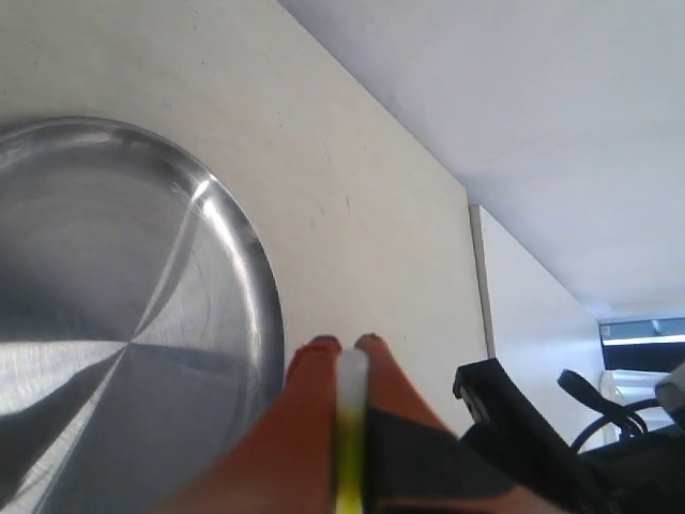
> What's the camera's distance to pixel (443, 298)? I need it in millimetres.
815 millimetres
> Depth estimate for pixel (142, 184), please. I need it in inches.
13.9 inches
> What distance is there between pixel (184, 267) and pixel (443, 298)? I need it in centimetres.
52.5 centimetres
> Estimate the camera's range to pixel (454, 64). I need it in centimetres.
71.5 centimetres
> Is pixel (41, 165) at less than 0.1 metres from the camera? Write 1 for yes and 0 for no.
0
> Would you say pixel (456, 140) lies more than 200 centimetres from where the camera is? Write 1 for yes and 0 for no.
0
